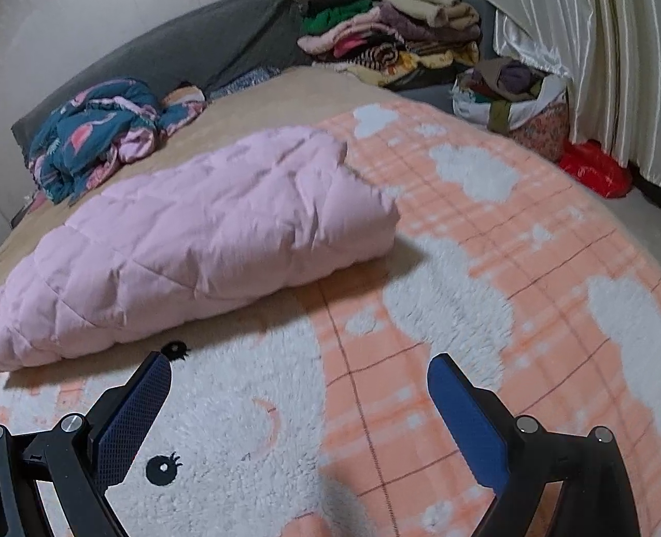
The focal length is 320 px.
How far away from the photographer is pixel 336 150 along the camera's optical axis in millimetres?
275

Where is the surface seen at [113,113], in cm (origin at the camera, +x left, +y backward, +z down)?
(84.9, -94.2, -63.0)

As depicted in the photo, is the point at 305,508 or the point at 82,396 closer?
the point at 305,508

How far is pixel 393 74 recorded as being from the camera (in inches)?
49.96

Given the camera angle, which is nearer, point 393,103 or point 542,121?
point 393,103

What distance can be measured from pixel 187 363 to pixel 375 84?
4.652 ft

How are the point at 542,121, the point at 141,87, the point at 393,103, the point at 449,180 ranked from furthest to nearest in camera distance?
the point at 141,87 > the point at 542,121 > the point at 393,103 > the point at 449,180

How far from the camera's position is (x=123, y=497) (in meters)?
0.153

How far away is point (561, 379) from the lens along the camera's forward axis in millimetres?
158

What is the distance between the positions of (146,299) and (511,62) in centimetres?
154.2

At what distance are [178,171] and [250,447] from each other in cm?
32.2

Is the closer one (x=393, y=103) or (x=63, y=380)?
(x=63, y=380)

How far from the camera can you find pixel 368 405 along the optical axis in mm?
186

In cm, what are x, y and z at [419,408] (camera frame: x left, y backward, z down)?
(-5.6, -17.5, 8.4)

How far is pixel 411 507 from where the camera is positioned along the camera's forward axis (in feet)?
0.433

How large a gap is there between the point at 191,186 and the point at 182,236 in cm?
9.0

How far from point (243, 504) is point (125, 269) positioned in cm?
19.8

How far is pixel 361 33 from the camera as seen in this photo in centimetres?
120.4

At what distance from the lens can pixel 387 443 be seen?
0.539 feet

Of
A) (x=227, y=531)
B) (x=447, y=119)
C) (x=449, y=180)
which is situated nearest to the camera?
(x=227, y=531)

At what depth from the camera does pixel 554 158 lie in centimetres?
106.9

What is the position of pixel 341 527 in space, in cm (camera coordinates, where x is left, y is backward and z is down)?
(-1.0, -13.1, 14.1)

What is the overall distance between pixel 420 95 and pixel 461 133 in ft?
3.593
